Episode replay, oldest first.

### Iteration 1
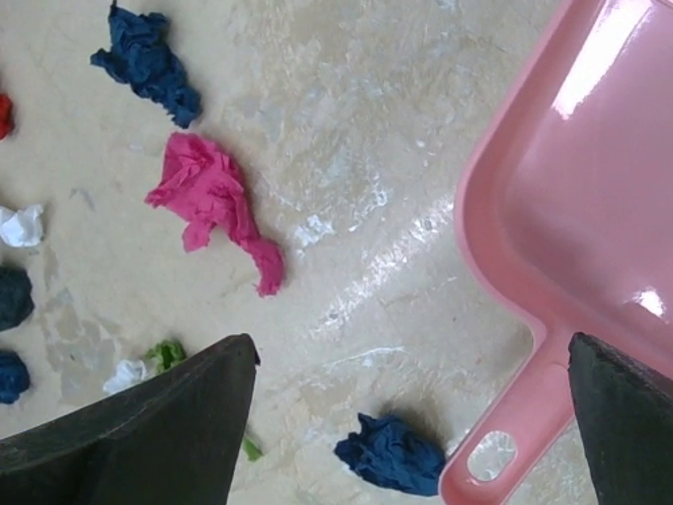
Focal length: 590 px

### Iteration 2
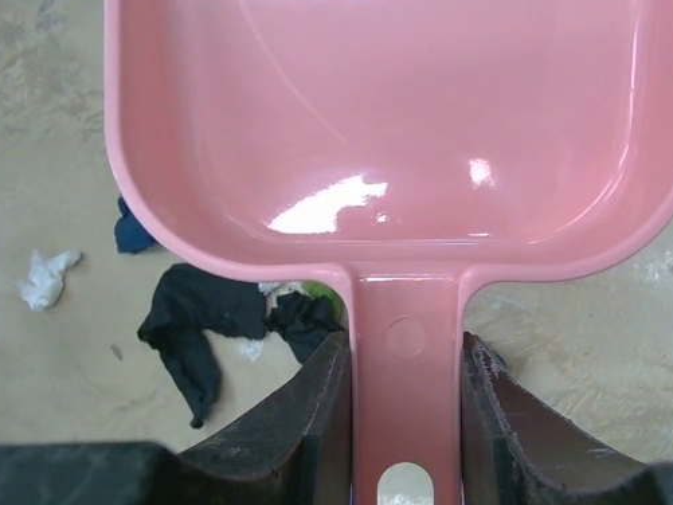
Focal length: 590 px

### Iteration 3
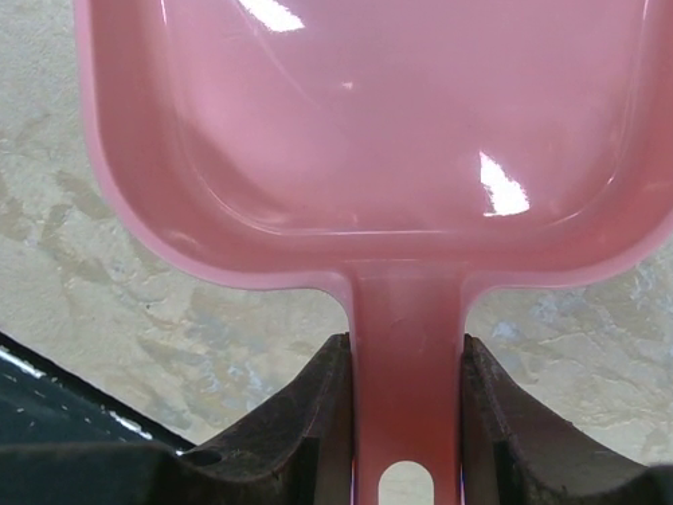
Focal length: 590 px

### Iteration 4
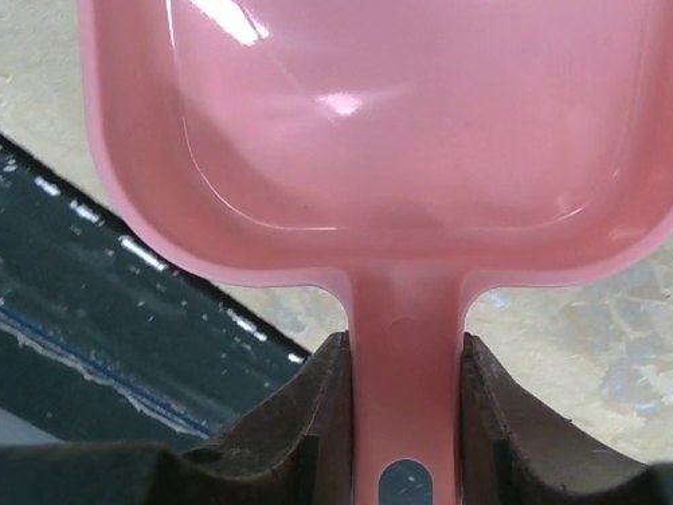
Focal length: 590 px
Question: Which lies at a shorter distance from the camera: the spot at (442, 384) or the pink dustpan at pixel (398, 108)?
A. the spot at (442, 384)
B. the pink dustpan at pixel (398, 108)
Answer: A

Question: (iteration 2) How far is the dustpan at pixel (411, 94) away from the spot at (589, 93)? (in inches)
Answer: 2 in

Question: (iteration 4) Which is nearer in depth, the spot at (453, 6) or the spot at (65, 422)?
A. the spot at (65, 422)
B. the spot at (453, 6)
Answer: B

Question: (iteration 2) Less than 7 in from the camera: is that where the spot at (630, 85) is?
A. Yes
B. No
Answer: A

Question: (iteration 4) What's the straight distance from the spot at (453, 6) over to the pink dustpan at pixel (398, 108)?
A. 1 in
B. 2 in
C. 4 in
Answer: A

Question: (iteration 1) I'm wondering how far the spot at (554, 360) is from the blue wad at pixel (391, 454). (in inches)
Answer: 4 in

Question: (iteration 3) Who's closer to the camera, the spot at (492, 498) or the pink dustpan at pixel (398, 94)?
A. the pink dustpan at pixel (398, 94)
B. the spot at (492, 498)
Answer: B

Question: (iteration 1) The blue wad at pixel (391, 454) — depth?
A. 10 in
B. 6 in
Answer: A

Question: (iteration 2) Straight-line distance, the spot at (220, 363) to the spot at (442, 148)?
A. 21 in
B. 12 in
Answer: B

